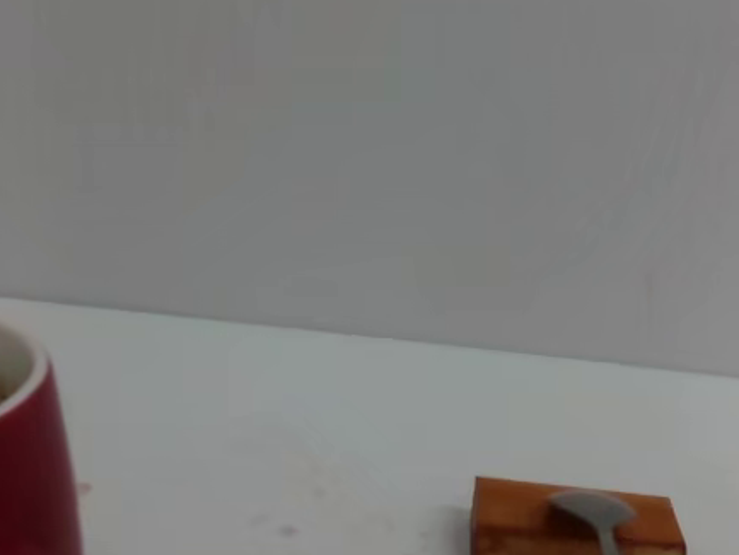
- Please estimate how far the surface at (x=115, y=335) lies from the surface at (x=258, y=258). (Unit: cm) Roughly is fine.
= 7
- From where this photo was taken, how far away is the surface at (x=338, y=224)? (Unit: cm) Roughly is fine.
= 45
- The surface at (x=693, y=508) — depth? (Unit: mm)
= 346
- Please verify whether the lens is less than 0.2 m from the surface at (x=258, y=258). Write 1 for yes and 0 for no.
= 0
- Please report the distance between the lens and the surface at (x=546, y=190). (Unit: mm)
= 432
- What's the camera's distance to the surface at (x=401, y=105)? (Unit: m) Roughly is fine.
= 0.43
